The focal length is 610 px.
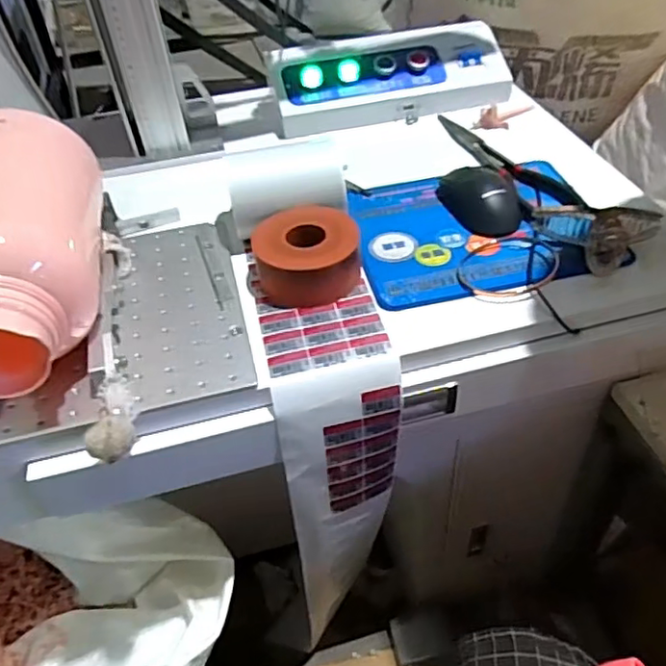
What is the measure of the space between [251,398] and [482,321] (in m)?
0.21

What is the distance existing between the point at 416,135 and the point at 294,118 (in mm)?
157

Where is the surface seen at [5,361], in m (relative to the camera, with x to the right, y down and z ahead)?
(-0.223, 0.020, 0.421)

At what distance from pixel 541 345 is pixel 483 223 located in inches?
5.91

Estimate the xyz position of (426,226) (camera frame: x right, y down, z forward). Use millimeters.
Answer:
(97, -110, 627)

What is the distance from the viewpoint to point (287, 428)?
1.651 ft

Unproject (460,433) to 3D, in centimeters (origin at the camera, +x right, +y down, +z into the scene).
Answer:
(12.9, 10.1, 60.3)

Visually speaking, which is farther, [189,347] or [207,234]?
[207,234]

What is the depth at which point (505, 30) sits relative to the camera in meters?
1.00

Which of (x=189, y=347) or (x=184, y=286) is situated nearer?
(x=189, y=347)

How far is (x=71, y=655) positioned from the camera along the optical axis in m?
0.71

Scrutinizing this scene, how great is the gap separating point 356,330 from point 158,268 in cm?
21.2

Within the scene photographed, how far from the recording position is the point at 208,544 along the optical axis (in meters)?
0.68

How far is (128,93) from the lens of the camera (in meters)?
0.72

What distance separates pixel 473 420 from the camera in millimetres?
591

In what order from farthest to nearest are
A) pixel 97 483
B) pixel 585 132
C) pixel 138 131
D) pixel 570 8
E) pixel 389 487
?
1. pixel 585 132
2. pixel 570 8
3. pixel 138 131
4. pixel 389 487
5. pixel 97 483

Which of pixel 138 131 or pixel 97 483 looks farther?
pixel 138 131

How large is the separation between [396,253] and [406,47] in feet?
1.25

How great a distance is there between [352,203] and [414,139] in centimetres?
16.4

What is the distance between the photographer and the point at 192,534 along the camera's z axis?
2.292 feet

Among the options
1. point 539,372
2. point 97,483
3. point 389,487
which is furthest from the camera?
point 389,487

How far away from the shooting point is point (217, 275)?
0.57 m

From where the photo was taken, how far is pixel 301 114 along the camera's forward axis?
789 mm
